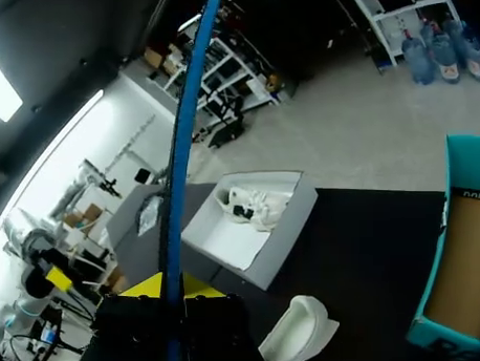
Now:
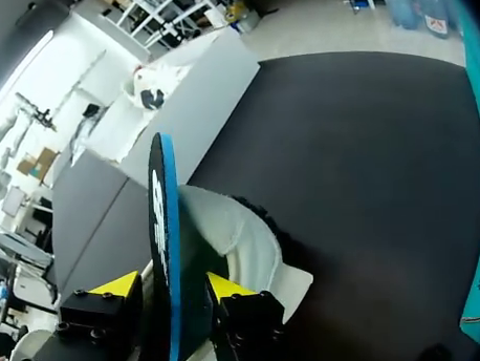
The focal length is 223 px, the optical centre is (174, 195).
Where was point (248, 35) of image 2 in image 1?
[288, 105]
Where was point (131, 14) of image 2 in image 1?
[177, 79]
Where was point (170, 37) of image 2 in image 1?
[214, 104]
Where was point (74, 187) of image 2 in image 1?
[153, 260]
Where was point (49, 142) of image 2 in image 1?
[98, 199]
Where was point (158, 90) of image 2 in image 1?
[249, 209]
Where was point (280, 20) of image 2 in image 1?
[315, 88]
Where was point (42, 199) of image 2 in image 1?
[85, 252]
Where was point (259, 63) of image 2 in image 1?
[317, 191]
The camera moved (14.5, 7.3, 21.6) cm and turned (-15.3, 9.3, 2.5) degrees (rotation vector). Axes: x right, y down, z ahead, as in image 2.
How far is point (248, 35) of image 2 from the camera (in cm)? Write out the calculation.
In image 1: (288, 105)
Lens distortion: too large to triangulate
Depth by eye ≈ 227.0 cm
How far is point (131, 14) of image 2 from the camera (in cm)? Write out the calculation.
In image 1: (177, 79)
Lens distortion: too large to triangulate
Depth by eye ≈ 340.3 cm
